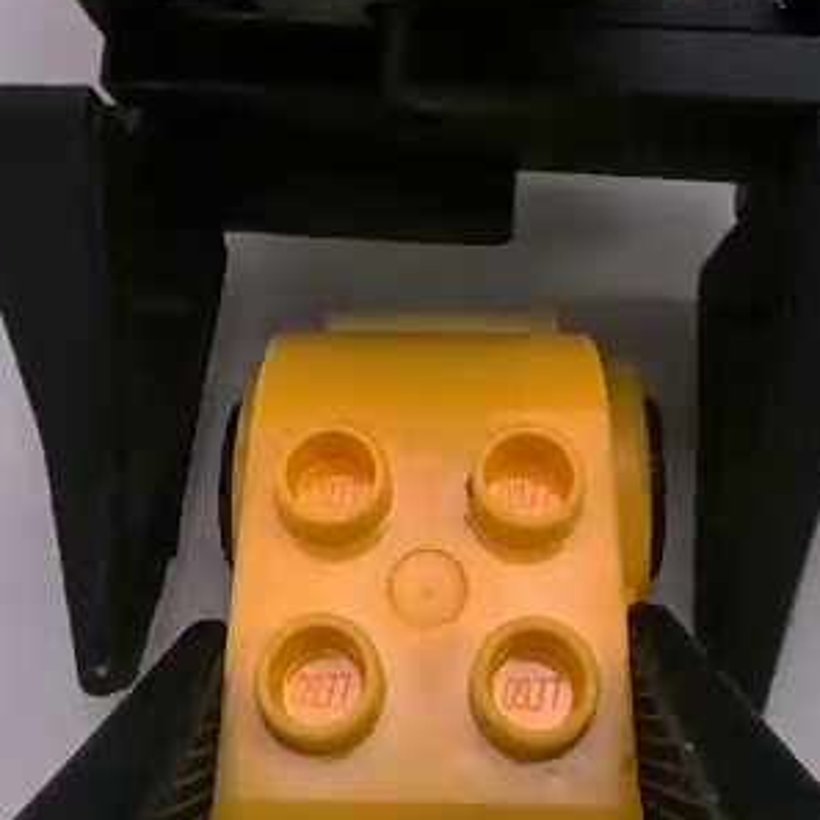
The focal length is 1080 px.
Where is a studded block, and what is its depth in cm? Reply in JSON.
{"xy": [429, 578], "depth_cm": 8.7}
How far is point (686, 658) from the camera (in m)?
0.080
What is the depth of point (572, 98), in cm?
12.7
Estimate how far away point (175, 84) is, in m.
0.142
